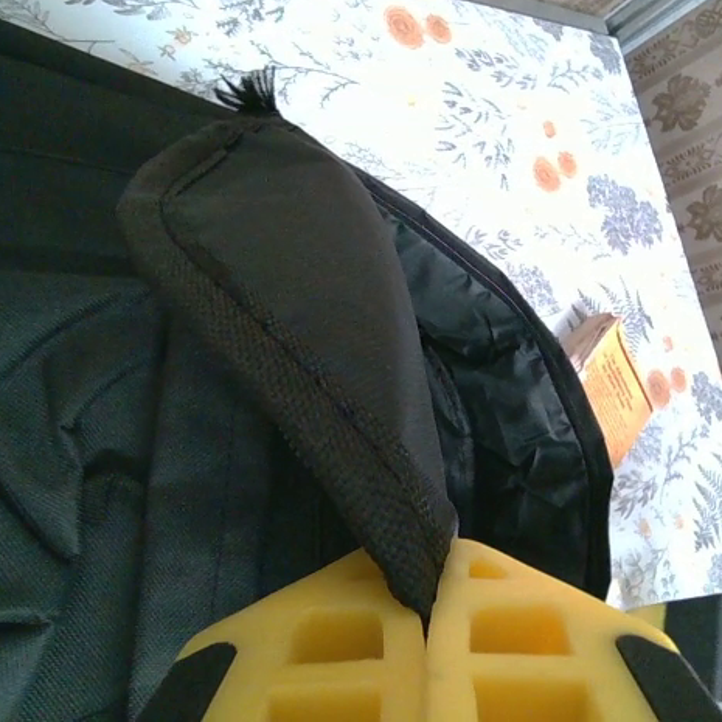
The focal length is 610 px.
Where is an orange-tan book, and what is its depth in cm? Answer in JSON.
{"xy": [618, 388], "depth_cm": 52.5}
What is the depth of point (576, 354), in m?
0.499
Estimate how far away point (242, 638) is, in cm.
6.5
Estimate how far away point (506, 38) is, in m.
0.575
